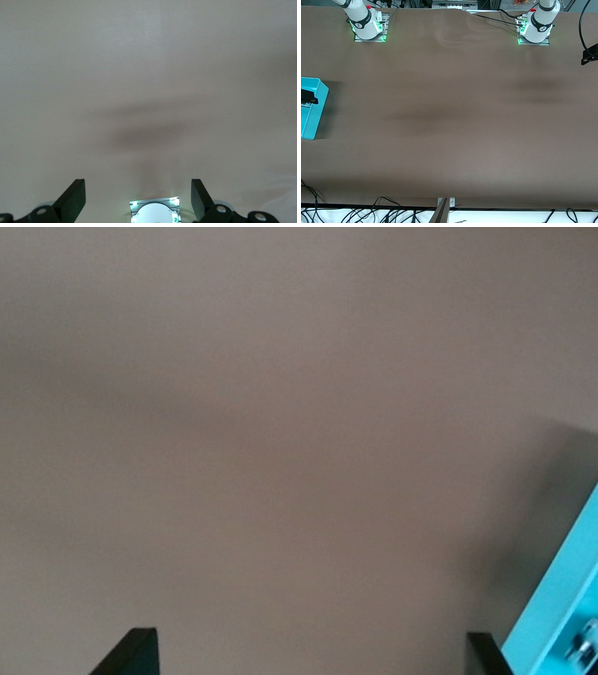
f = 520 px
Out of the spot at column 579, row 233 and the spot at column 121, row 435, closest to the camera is the spot at column 579, row 233.
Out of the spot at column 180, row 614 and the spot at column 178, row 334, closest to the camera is the spot at column 178, row 334.
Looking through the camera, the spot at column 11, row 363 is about 516 millimetres away.
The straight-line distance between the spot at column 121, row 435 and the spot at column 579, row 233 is 432 millimetres.
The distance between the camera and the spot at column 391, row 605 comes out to 494 millimetres.
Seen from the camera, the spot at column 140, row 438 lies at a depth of 507 millimetres.
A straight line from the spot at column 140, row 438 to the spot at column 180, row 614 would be 187 millimetres long.
